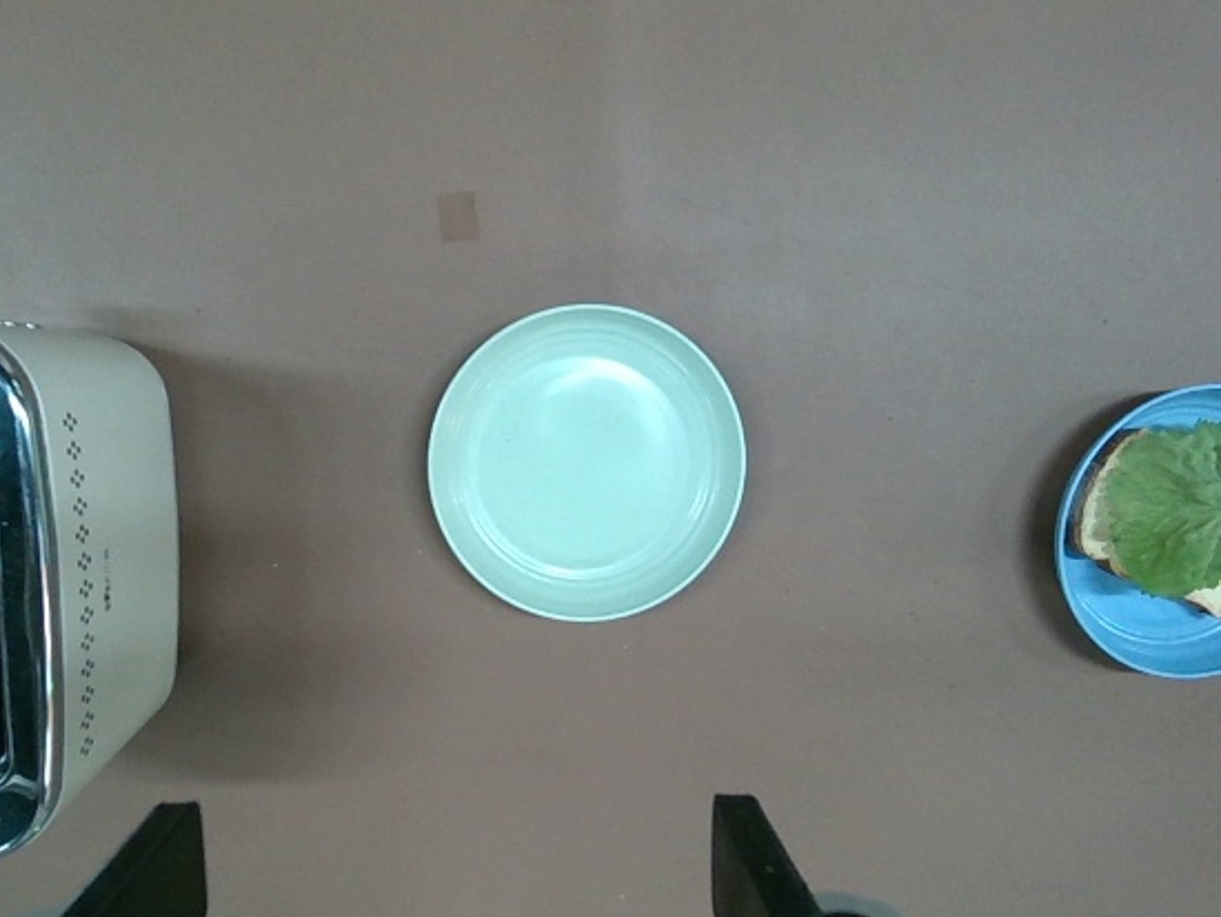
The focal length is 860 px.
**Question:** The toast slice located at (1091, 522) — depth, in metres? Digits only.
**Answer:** 0.563

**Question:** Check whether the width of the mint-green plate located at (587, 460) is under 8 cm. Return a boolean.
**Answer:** false

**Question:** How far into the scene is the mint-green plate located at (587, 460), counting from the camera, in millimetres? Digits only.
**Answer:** 553

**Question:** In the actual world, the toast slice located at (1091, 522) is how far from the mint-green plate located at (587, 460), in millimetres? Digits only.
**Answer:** 336

